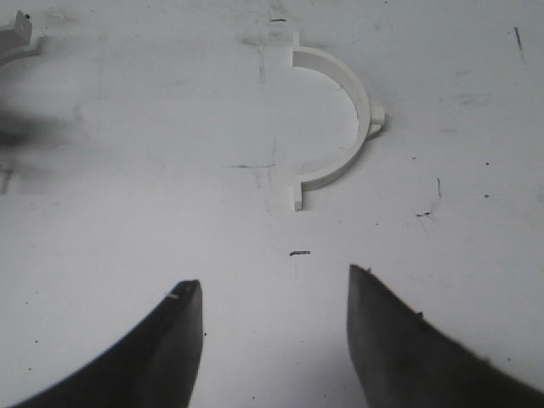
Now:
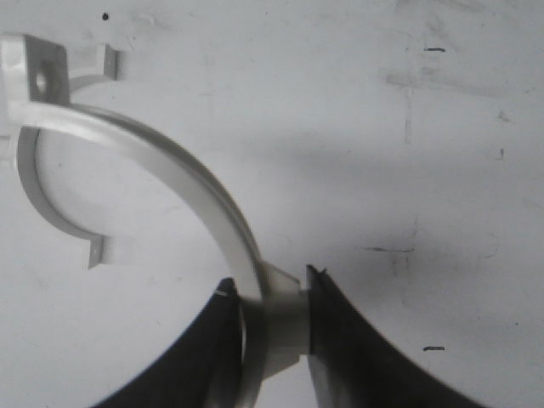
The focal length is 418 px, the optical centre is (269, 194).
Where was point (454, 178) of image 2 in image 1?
[303, 106]
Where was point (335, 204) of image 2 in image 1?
[203, 133]
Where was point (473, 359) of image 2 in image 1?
[340, 260]
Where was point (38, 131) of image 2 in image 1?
out of view
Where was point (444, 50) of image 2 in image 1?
[285, 20]
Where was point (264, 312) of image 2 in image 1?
moved
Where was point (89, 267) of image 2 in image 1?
out of view
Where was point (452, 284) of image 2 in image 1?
[311, 191]
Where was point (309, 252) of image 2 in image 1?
[180, 174]
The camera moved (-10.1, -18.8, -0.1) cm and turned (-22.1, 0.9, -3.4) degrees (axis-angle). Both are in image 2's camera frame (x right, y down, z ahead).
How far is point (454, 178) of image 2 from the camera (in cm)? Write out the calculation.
Same point in image 1: (303, 106)
Lens distortion: small
Corrected for the turn = (303, 106) rotated by (22.1, -0.9, 3.4) degrees = (313, -85)
Disparity in y = -85 − 178 = -263 px
Pixels from centre = -85 − 194 = -279 px
Depth = (focal length × move down − pixels from centre × move ahead) / disparity = (418 × (-18.8) − (-279) × (-0.1)) / (-263) = (-7858.4 − 27.9) / (-263) = -7886.3 / (-263) = 30.0 cm
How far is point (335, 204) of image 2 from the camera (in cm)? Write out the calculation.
Same point in image 1: (203, 133)
Lens distortion: small
Corrected for the turn = (203, 133) rotated by (22.1, -0.9, 3.4) degrees = (195, -57)
Disparity in y = -57 − 204 = -261 px
Pixels from centre = -57 − 194 = -251 px
Depth = (focal length × move down − pixels from centre × move ahead) / disparity = (418 × (-18.8) − (-251) × (-0.1)) / (-261) = (-7858.4 − 25.1) / (-261) = -7883.5 / (-261) = 30.2 cm
